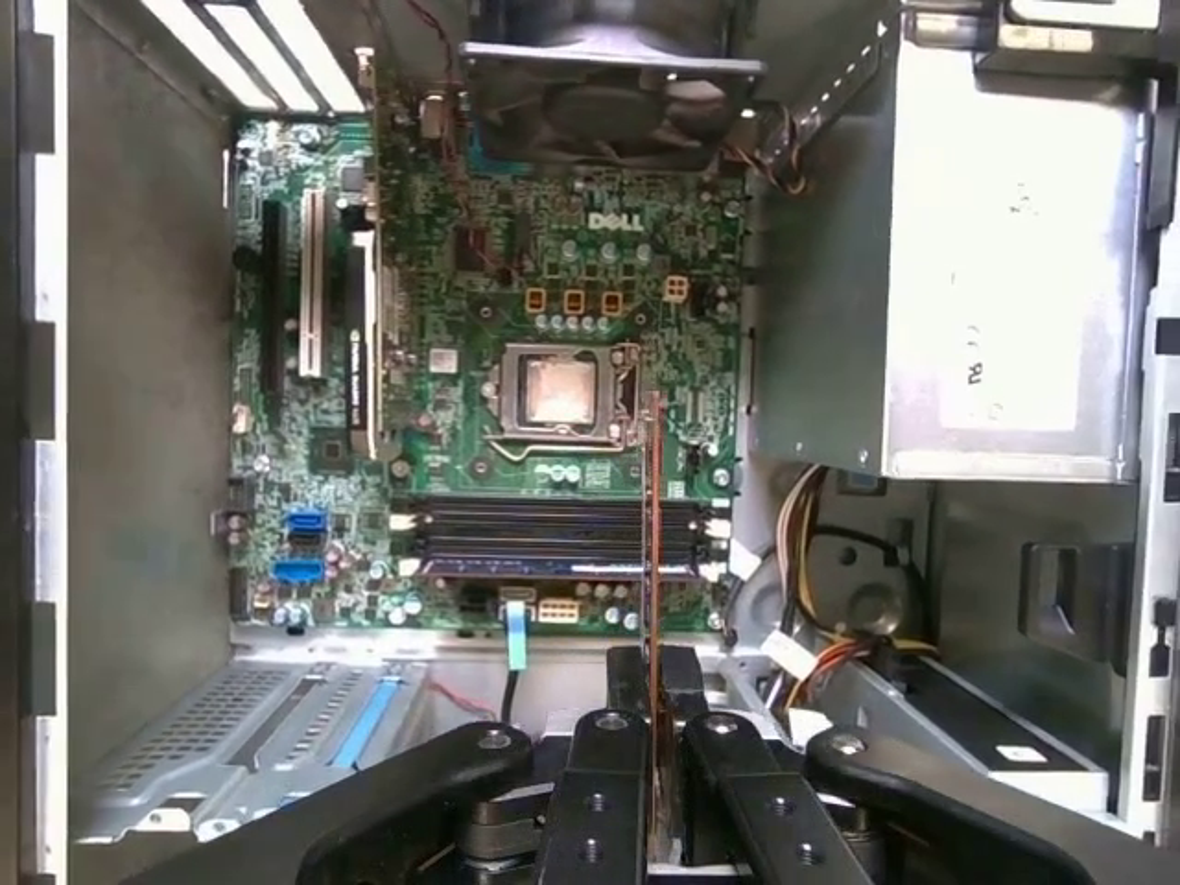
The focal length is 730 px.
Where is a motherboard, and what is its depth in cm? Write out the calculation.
Location: (465, 323)
Edge pixels: (234, 358), (739, 372)
Span in pixels = √((739 − 234)² + (372 − 358)²) = 505 px
Physical span ≈ 24.5 cm
Depth = focal length × physical span ÷ span in pixels = 730 × 24.5 ÷ 505 = 35.4 cm
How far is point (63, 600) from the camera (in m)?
0.202
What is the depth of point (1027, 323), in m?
0.221
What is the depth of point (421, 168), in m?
0.348
